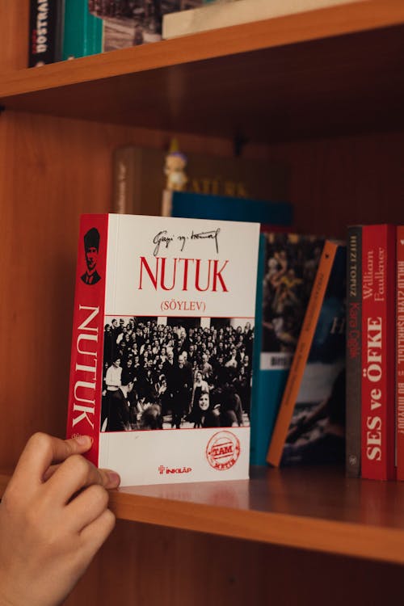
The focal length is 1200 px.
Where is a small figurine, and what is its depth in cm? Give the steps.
Pixel: (175, 169)
Edges: (174, 139), (176, 191)
Apparent size = sqrt((176 - 174)^2 + (191 - 139)^2) = 52 px
Real size: about 4.9 cm
Distance = focal length * real size / apparent size = 1200 * 4.9 / 52 = 113.1 cm
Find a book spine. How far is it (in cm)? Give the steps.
Pixel: (378, 353)
Edges: (378, 225), (378, 479)
Apparent size = 479 - 225 = 254 px
Real size: about 20.6 cm
Distance = focal length * real size / apparent size = 1200 * 20.6 / 254 = 97.3 cm
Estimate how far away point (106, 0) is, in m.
1.024
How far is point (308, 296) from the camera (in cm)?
106.6
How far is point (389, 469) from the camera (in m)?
0.969
